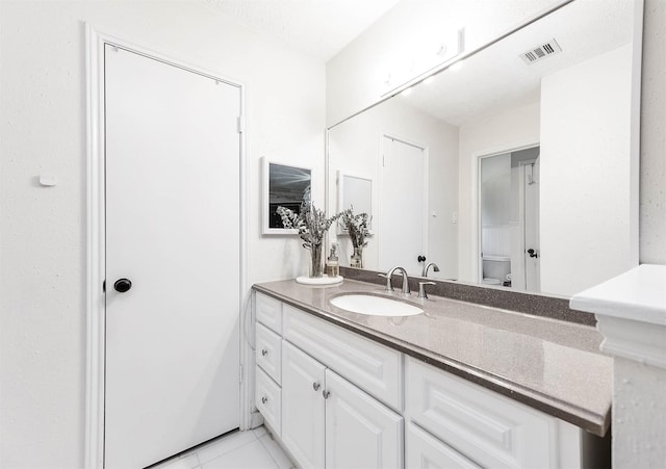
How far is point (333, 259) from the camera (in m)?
1.887
